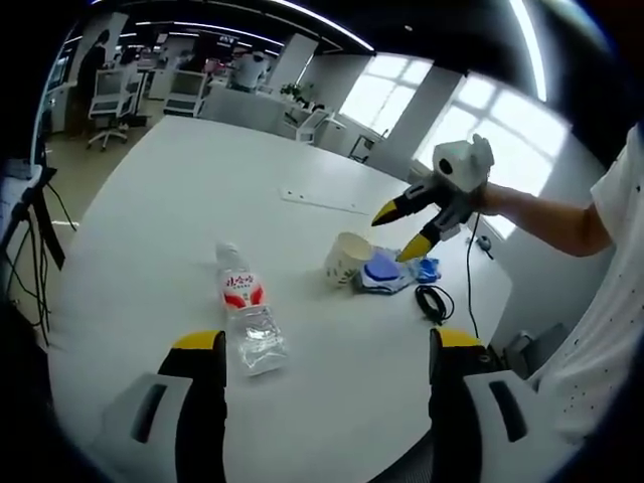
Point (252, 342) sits 198mm from the camera.
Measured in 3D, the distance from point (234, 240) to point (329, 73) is 6039mm.
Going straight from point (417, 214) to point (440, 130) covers 2294mm.
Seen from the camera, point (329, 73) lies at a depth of 4426mm.
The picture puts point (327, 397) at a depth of 209mm.
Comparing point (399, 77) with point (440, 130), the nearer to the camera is point (440, 130).
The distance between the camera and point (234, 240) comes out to 336mm.
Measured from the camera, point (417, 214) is 1011mm away.
